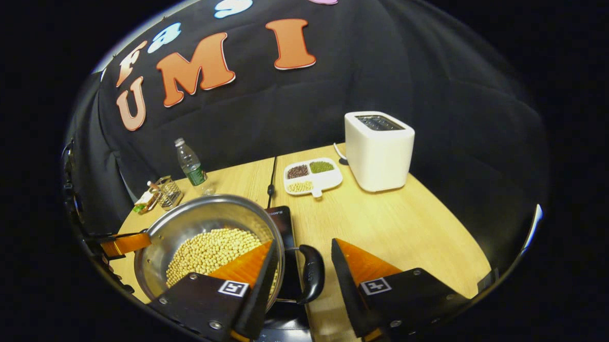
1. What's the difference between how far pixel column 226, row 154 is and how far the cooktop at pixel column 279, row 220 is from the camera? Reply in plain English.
The depth of pixel column 226, row 154 minus the depth of the cooktop at pixel column 279, row 220 comes out to 0.388 m.
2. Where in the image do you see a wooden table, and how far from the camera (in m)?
column 409, row 228, 0.247 m
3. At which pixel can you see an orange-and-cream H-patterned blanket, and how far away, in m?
I don't see any orange-and-cream H-patterned blanket in this image.
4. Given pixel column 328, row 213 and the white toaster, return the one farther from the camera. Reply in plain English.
Looking at pixel column 328, row 213 and the white toaster, the one further back is pixel column 328, row 213.
